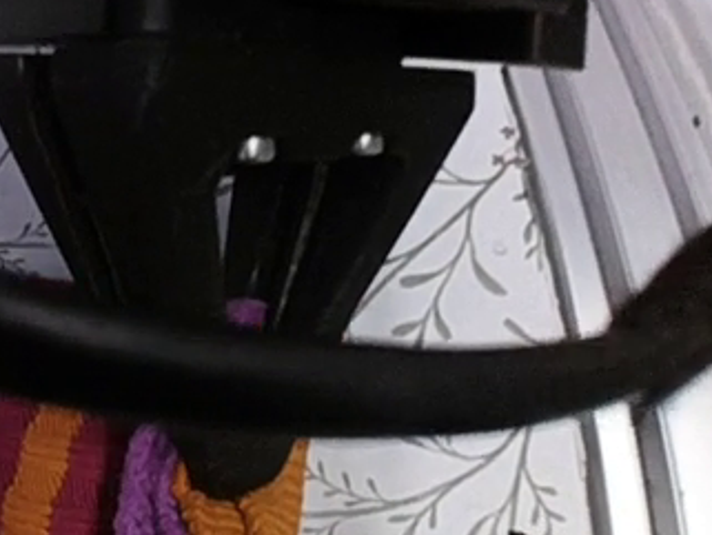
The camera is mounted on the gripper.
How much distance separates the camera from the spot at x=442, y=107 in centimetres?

roughly 11.4 cm

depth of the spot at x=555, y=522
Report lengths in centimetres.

roughly 14.7 cm

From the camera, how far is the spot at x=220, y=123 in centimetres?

roughly 8.6 cm

